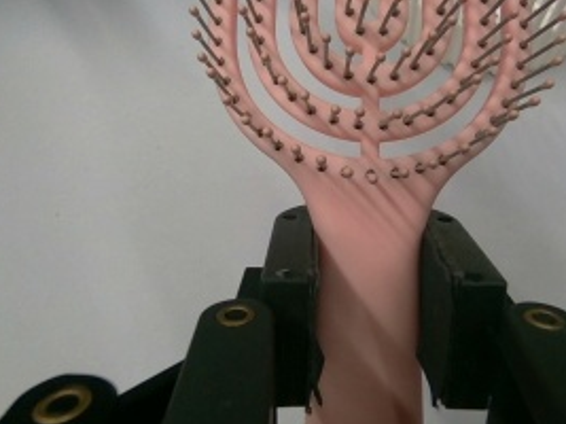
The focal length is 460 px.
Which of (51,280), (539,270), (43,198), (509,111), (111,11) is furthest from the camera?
(111,11)

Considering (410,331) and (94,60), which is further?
(94,60)

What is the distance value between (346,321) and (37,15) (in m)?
0.318

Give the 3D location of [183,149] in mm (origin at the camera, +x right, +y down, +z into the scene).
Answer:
(-51, -32, 242)

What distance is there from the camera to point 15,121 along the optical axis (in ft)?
0.864

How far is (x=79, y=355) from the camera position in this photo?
0.640 ft

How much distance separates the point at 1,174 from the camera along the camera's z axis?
246 mm

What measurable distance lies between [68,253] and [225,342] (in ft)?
0.593

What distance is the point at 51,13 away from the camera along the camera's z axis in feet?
1.010

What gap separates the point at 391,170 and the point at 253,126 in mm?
24

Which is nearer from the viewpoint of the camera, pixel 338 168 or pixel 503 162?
pixel 338 168

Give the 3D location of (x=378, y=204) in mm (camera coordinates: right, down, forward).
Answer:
(16, -1, 77)

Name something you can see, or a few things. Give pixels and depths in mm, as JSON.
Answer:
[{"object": "pink hairbrush", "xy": [367, 81], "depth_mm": 72}]

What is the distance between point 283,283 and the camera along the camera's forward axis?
7.2 centimetres

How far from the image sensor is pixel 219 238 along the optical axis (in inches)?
8.45

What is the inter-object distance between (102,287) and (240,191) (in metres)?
0.075

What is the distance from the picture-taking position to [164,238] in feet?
0.714

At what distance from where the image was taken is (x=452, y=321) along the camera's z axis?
0.069 m
